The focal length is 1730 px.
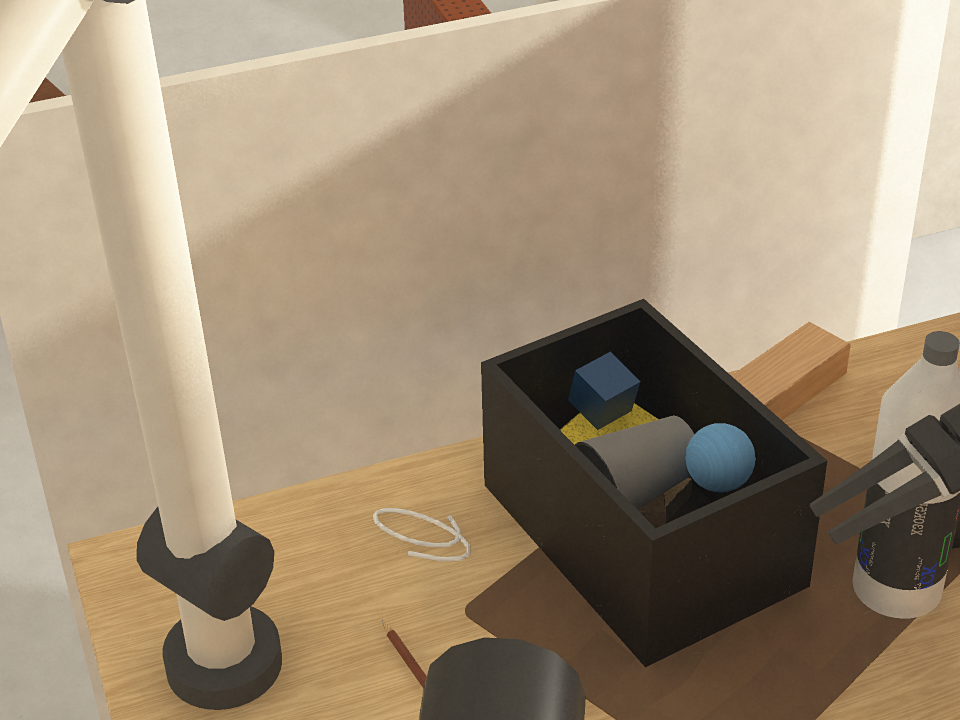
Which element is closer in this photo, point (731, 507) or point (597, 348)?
point (731, 507)

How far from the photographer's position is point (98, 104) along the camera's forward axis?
123.3cm

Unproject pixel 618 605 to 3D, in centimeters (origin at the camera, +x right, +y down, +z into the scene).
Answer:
(13.3, 23.5, 165.9)

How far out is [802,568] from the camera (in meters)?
1.71

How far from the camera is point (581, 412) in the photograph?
5.863 ft

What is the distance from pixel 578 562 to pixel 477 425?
47.0cm

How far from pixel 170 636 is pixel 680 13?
2.809 ft

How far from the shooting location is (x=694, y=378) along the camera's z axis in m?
1.77

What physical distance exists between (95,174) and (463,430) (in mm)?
935

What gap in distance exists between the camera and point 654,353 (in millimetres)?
1824

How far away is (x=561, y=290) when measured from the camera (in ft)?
6.78

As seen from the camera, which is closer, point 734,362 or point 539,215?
point 539,215

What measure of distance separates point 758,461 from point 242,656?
536mm

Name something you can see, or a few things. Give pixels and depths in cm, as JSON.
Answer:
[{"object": "ball", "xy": [720, 457], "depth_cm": 164.0}]

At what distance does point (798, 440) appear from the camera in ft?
5.40

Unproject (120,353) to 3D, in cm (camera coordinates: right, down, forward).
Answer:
(-39.4, -0.7, 189.8)

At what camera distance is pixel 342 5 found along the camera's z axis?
4.60 m

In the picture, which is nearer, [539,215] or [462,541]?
[462,541]
